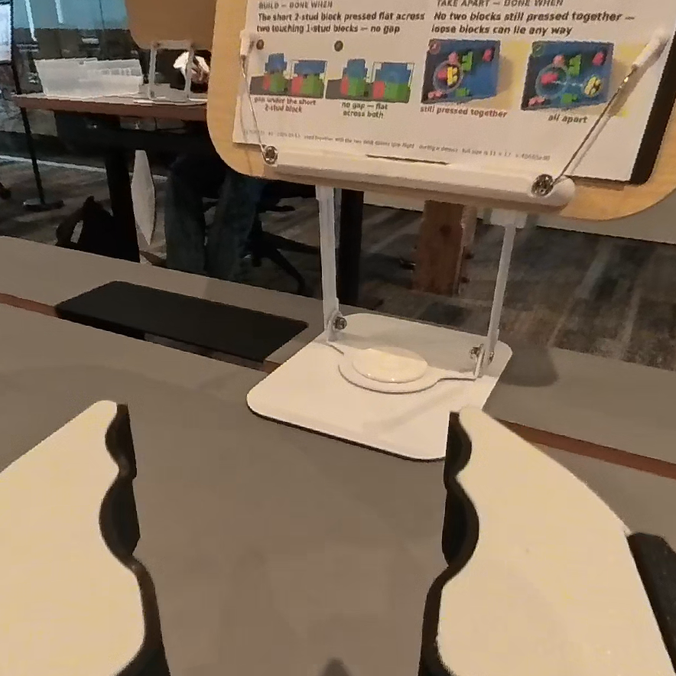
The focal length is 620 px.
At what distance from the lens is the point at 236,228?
2358mm

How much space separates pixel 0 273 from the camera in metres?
0.730

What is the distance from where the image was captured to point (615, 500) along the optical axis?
1.266ft

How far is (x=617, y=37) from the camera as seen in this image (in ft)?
1.309

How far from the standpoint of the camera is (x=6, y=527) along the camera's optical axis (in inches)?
3.25

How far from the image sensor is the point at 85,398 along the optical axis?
47.0cm

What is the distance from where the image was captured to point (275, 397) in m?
0.480

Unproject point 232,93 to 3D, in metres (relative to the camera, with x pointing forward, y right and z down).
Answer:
(0.506, -0.085, -0.176)

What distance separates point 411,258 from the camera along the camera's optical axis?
10.763 ft

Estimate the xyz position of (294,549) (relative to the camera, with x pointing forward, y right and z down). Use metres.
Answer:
(0.327, -0.026, 0.120)

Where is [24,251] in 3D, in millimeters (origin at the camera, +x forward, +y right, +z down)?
(807, -412, -103)

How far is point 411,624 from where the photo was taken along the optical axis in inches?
11.20
